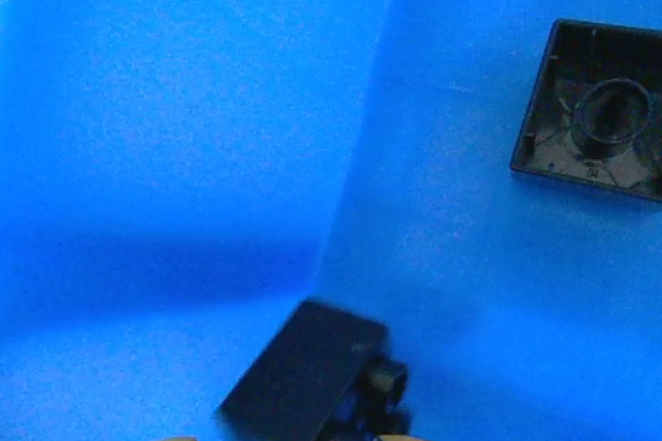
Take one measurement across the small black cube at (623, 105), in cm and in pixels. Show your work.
True size ~ 3.1 cm
Opposite edges: (605, 187), (640, 30)
Apparent size = sqrt((640 - 605)**2 + (187 - 30)**2) = 161 px
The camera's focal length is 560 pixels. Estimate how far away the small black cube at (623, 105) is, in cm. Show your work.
Distance from the camera = focal length * true size / apparent size = 560 * 3.1 / 161 = 10.8 cm
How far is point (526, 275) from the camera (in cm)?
13.8
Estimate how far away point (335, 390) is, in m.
0.118
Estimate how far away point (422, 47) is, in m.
0.148
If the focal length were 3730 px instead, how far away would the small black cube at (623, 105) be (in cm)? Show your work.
Distance from the camera = focal length * true size / apparent size = 3730 * 3.1 / 161 = 71.8 cm
